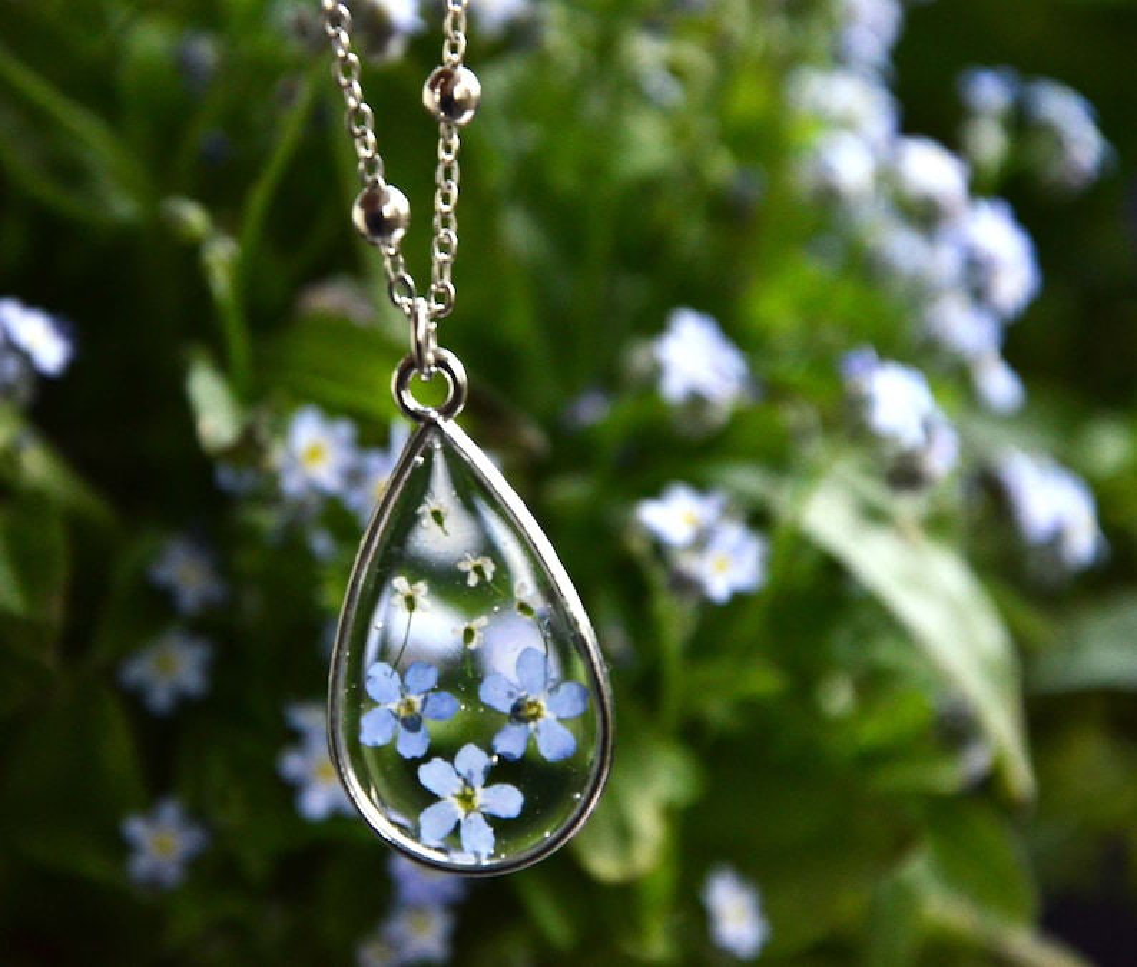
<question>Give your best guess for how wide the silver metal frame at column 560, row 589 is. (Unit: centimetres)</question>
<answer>2.0</answer>
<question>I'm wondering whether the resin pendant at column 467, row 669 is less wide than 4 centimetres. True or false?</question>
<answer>true</answer>
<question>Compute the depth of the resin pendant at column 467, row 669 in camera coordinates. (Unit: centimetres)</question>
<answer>15.0</answer>
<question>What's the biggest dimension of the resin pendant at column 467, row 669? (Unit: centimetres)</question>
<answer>3.4</answer>
